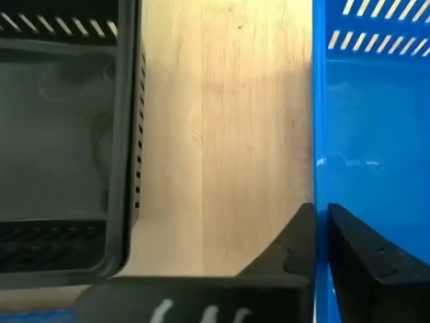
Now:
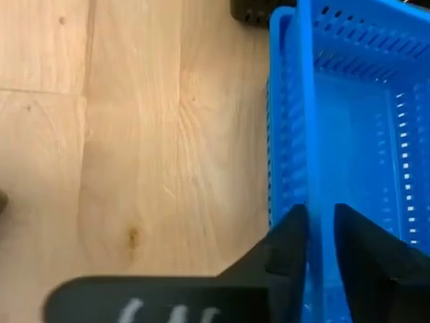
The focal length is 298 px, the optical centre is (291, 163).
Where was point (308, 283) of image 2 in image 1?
on the gripper
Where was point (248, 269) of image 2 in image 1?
on the gripper
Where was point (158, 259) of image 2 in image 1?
out of view
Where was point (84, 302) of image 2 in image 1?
on the gripper
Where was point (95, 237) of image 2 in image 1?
out of view
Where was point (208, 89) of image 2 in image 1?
out of view
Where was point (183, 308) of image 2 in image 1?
on the gripper
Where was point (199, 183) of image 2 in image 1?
out of view
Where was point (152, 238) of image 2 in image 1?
out of view
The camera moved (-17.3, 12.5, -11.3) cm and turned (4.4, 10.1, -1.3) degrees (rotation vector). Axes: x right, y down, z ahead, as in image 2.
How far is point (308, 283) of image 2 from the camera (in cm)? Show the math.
In image 1: it moves with the camera, so can't triangulate
Estimated depth: about 9.4 cm
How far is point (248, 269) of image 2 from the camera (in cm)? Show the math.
In image 1: it moves with the camera, so can't triangulate
Estimated depth: about 5.9 cm
